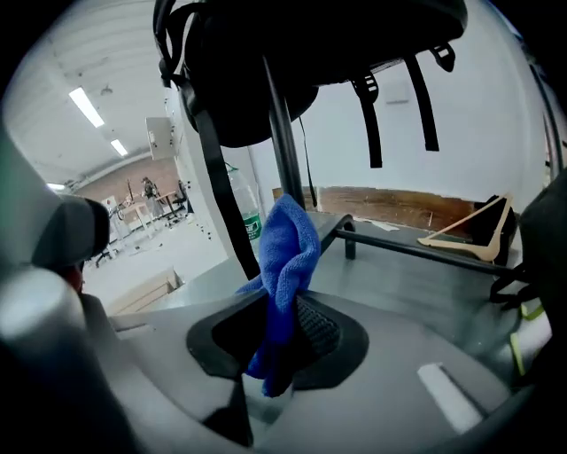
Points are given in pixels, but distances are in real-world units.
What distance is there between point [361, 158] and point [260, 203]?
Answer:
roughly 30 in
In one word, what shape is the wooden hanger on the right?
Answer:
Triangular
Estimate depth: point [296, 156].
Answer:
The depth is 5 in.
Report the point-to-point distance between the blue cloth near [289, 248] and point [361, 191].
Answer:
Best guess: 22 in.
Of the blue cloth near [289, 248] and point [244, 200], which sits deeper in the scene?
Answer:
Farther: point [244, 200]
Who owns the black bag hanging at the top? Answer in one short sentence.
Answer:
The photo can't show who owns the bag.
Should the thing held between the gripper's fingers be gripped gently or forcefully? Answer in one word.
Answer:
Gently
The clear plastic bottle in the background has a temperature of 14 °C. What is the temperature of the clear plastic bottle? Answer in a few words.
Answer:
14 °C
